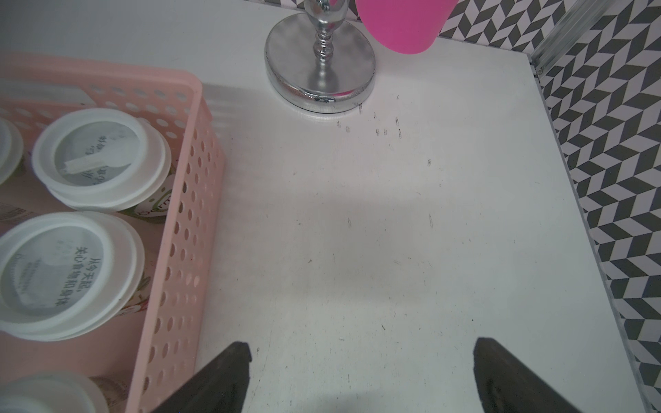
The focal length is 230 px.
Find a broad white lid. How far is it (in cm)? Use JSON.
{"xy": [90, 131], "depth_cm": 16.7}
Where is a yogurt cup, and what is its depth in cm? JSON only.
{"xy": [74, 274], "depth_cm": 14.4}
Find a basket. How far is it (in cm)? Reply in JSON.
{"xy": [159, 95], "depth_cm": 18.7}
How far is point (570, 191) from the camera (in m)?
0.340
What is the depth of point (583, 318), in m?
0.277
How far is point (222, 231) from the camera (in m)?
0.232
